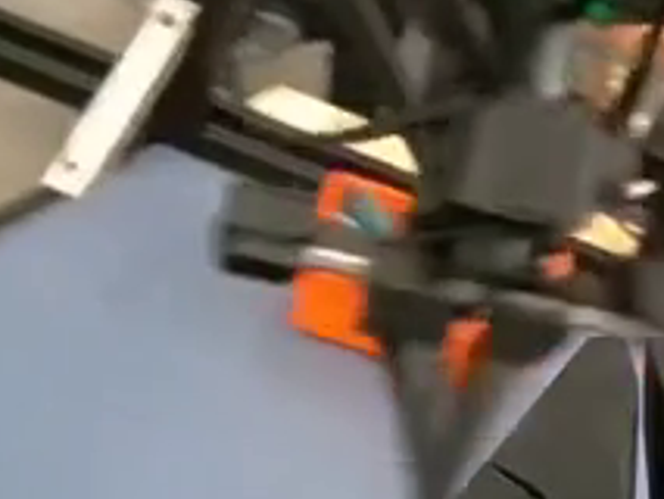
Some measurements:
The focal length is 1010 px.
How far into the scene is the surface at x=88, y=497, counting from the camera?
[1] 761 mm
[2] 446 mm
[2]
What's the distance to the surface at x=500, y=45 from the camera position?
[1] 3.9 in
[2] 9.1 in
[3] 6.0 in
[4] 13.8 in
[4]
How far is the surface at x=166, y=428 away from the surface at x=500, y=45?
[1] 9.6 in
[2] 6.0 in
[1]
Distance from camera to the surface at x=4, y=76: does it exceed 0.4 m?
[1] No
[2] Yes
[2]
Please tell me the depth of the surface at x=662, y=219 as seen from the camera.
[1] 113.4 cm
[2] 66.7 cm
[2]
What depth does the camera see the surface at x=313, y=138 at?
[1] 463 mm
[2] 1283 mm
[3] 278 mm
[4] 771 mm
[4]
